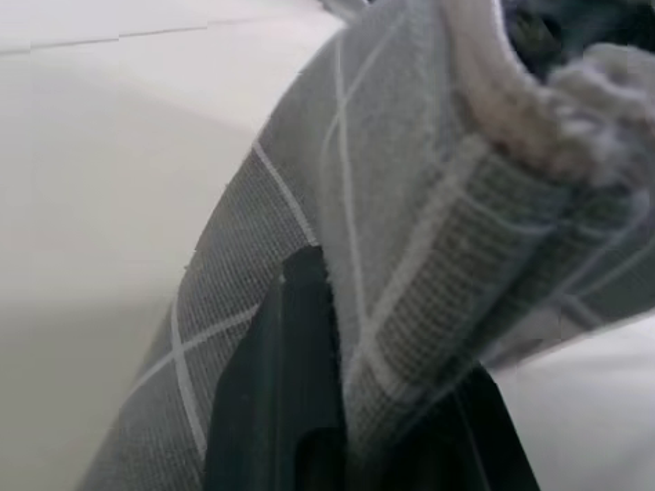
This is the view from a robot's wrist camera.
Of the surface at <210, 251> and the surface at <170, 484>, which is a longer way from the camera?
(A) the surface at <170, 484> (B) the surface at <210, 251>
(B)
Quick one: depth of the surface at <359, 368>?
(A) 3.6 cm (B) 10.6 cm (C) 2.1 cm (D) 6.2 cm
(D)
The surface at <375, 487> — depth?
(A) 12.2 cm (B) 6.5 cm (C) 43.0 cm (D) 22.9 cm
(B)
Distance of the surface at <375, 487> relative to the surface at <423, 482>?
0.7 cm
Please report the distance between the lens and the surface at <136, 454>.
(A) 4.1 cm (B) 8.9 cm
(B)
